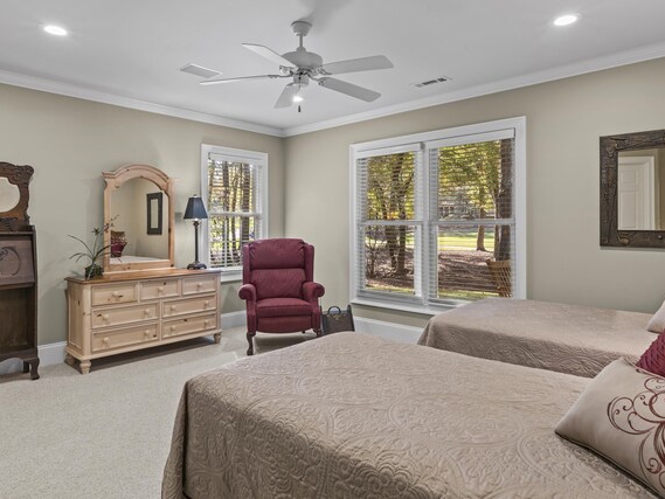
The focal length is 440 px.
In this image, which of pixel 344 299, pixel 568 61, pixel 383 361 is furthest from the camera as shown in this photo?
pixel 344 299

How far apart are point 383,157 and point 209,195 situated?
221 centimetres

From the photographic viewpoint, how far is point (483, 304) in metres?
3.51

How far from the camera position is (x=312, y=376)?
1830mm

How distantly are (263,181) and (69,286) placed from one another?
2706mm

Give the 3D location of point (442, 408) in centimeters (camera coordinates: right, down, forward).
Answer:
(38, 55, 151)

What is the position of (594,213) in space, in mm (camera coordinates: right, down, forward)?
(2191, -303, 3628)

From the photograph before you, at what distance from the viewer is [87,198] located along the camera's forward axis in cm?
440

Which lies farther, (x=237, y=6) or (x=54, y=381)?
(x=54, y=381)

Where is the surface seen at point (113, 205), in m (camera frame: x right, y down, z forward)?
(-2.29, -0.47, 4.57)

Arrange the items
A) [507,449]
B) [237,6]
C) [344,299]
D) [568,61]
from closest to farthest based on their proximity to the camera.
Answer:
[507,449]
[237,6]
[568,61]
[344,299]

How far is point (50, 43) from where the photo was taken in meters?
3.24

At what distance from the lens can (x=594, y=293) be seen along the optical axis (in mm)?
3657

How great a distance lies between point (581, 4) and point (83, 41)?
11.1 ft

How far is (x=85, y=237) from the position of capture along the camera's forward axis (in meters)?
4.41

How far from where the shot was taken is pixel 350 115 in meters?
5.30

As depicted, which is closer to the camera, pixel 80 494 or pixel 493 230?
pixel 80 494

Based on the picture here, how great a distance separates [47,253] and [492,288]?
430 centimetres

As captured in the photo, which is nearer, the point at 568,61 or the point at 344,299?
the point at 568,61

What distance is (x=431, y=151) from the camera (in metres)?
4.67

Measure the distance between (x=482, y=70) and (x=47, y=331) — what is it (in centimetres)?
468

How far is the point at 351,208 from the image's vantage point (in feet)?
17.8

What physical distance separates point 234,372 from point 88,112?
3.73 metres
